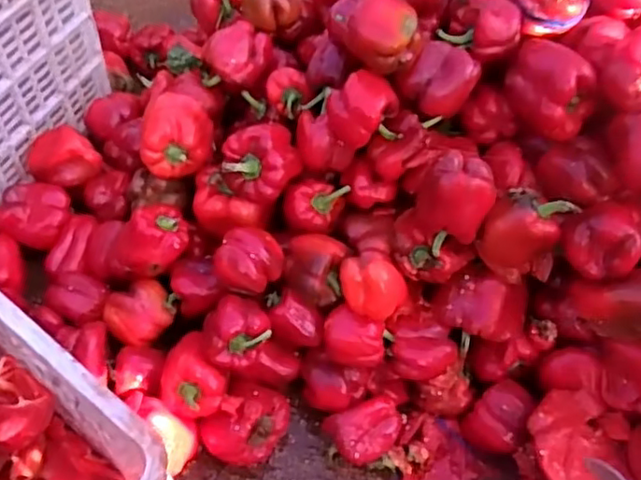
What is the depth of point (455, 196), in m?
0.675
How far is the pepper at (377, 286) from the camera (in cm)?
73.7
